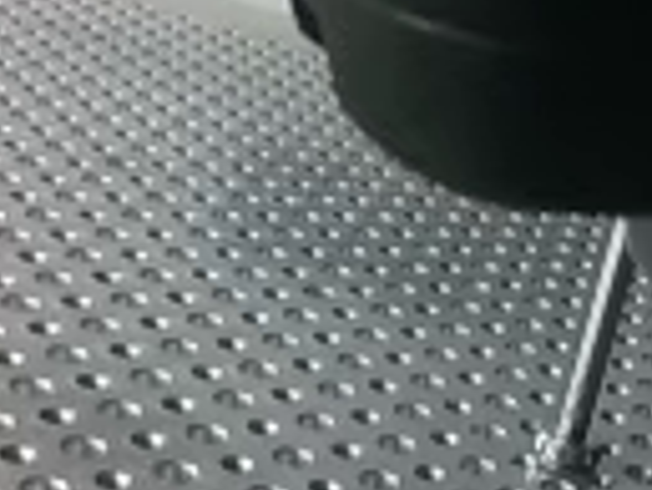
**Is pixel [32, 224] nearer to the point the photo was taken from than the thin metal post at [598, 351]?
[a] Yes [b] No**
[b] No

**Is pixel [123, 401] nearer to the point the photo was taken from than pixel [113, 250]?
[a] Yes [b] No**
[a] Yes

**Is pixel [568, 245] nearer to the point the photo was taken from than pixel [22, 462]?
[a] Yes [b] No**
[b] No

